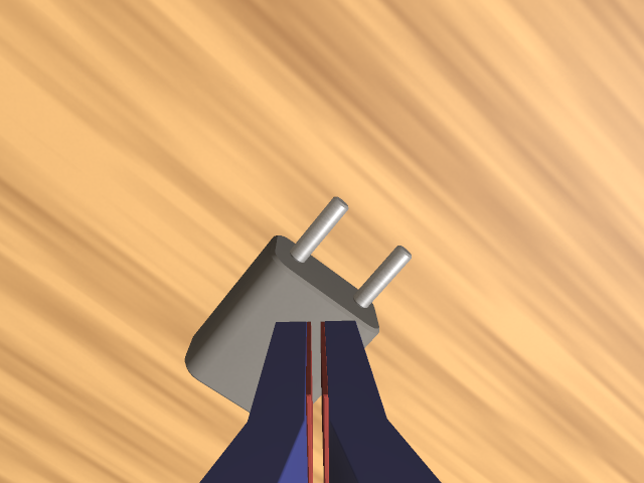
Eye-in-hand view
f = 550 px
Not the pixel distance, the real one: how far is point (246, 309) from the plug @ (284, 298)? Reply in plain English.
Around 0.9 centimeters.

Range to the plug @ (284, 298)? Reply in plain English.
The depth is 12.0 centimeters.

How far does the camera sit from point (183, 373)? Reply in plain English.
It's 14.9 centimeters away.

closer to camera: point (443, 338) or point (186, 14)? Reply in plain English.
Point (186, 14) is the nearer one.

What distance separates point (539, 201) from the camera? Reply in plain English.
I'd estimate 13.5 centimeters.

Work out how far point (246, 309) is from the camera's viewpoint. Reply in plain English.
Roughly 12.2 centimeters.

